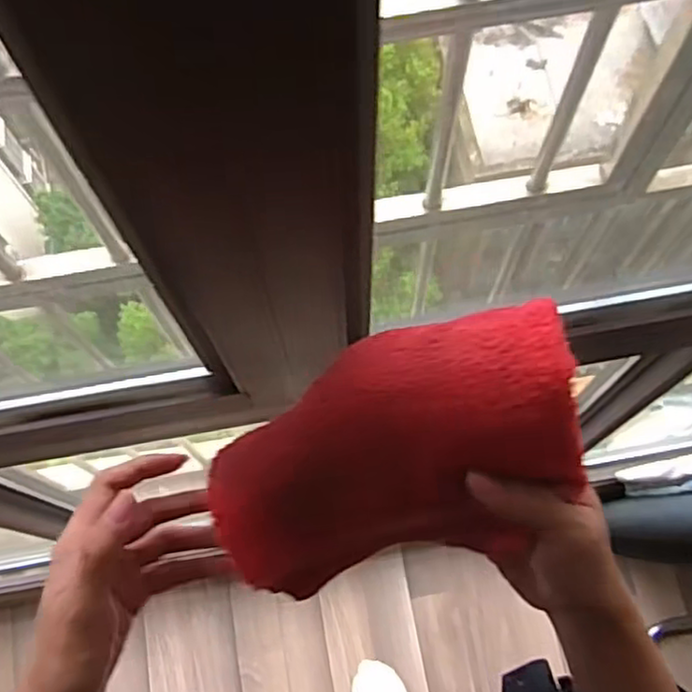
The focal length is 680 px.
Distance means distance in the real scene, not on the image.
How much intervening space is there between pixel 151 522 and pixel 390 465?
16.3cm

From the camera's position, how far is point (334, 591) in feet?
4.572

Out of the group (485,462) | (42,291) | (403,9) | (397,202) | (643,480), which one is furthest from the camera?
(643,480)

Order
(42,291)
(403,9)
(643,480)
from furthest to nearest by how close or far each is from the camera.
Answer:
1. (643,480)
2. (42,291)
3. (403,9)

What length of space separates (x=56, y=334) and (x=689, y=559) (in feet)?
4.223

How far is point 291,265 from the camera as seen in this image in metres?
0.357

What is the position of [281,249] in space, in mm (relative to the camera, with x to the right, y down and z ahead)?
(-33, -46, 343)

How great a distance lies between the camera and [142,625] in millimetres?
1374

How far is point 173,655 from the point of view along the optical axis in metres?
1.357

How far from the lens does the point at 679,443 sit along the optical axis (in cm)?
125.2

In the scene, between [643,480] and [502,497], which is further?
[643,480]

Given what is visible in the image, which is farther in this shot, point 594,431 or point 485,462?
point 594,431

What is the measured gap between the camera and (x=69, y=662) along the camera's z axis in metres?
0.305

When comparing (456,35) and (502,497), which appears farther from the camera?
(456,35)

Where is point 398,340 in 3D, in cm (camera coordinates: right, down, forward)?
(2.6, -0.1, 33.4)

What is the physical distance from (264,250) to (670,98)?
0.486m

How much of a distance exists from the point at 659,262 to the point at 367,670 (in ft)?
3.115

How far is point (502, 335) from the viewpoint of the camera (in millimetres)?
307

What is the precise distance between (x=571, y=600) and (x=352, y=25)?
0.890ft

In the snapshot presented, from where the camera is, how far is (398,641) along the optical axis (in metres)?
1.373

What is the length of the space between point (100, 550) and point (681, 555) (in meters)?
1.387

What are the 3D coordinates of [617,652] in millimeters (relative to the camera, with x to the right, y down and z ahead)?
(137, 156, 328)

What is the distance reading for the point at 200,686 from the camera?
4.409 feet
